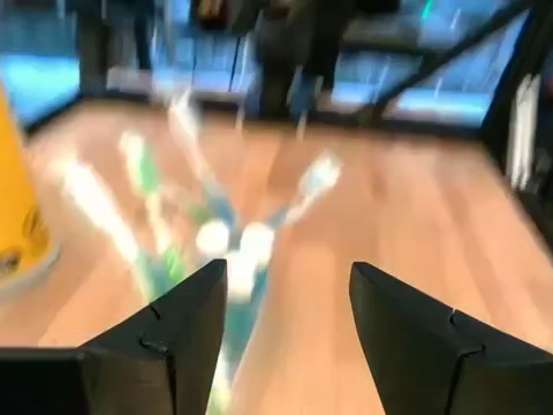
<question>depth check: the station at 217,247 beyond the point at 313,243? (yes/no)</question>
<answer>No.</answer>
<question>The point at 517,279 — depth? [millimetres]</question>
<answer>Roughly 397 millimetres from the viewpoint.</answer>
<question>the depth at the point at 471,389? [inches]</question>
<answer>Depth: 2.3 inches.</answer>
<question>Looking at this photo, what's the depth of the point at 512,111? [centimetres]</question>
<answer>Roughly 58.0 centimetres.</answer>
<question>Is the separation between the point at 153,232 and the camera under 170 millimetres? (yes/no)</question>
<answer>No.</answer>
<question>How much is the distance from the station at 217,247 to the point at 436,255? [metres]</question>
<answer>~0.264 metres</answer>
